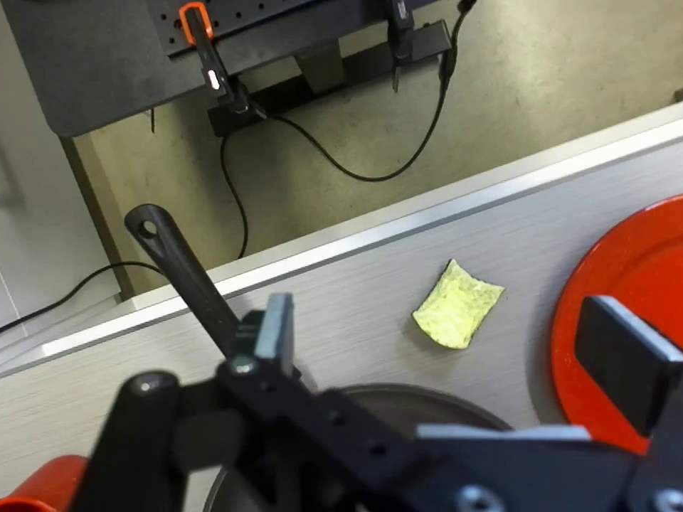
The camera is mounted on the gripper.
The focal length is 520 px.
more remote of the spot at pixel column 273, row 398 and the pan at column 415, row 405 = The pan at column 415, row 405.
distance from camera to the sponge at column 458, row 306 = 44.3 centimeters.
the pan at column 415, row 405–the sponge at column 458, row 306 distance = 9.9 centimeters.
the spot at pixel column 96, row 142 → the spot at pixel column 203, row 318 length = 124.8 centimeters.
the spot at pixel column 579, row 79 distance to camera = 136.4 centimeters.
estimated depth of the spot at pixel column 671, row 50 = 134.2 centimeters.
depth at the spot at pixel column 81, row 277 = 118.9 centimeters.
range to the spot at pixel column 159, row 460 = 8.7 centimeters.
